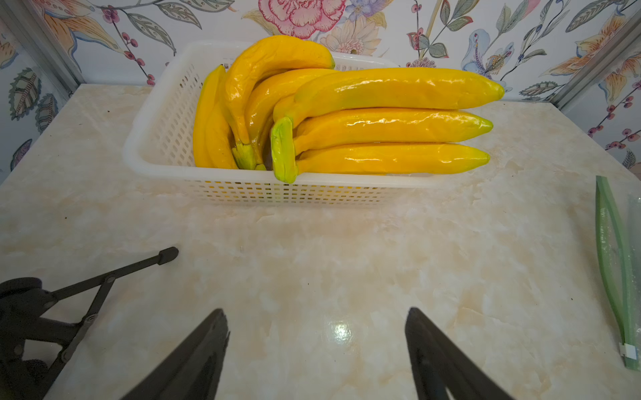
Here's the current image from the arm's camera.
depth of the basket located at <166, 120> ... 26.4 centimeters
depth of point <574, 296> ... 30.2 centimeters
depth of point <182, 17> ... 39.4 centimeters
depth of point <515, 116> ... 54.5 centimeters
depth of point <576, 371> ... 25.2 centimeters
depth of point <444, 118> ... 22.1 centimeters
